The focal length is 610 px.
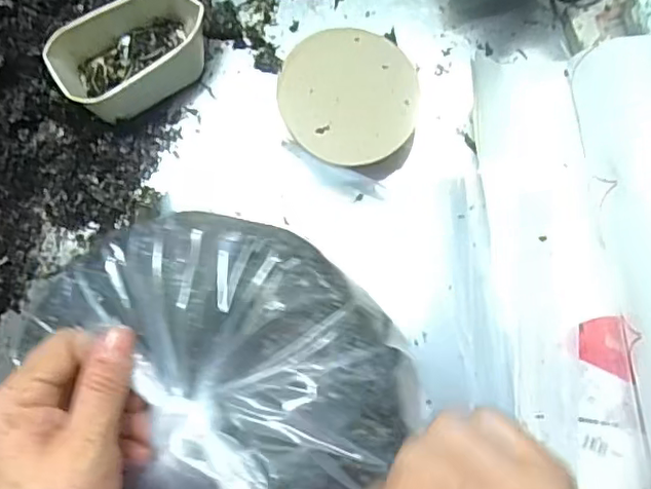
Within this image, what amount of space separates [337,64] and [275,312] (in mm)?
465

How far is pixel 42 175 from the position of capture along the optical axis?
2.447 feet

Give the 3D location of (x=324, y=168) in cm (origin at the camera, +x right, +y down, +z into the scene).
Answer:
(-0.1, -8.6, 69.4)

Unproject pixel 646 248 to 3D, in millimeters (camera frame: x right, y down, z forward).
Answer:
(327, 4, 623)

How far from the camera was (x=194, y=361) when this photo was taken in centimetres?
29.8

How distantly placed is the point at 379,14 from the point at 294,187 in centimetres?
23.7

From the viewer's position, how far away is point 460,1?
740 mm

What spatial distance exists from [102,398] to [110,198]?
0.514 m

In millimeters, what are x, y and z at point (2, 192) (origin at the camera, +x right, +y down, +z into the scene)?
(-393, -63, 744)

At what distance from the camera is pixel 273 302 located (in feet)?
0.977

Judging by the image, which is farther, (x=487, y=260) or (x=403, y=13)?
(x=403, y=13)

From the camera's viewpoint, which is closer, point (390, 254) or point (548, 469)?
point (548, 469)

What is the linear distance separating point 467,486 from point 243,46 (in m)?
0.645

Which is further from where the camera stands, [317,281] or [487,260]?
[487,260]

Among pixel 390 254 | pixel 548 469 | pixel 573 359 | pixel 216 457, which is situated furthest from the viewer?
pixel 390 254

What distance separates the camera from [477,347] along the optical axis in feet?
2.148

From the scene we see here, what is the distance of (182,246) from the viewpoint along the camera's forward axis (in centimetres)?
30.8

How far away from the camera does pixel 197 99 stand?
0.764 metres

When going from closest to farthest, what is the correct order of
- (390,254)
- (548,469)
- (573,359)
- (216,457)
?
(548,469) < (216,457) < (573,359) < (390,254)

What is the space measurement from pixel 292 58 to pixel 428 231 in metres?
0.256

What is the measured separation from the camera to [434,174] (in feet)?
2.338

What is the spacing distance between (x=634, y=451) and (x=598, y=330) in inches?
5.21

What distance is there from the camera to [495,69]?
2.388ft
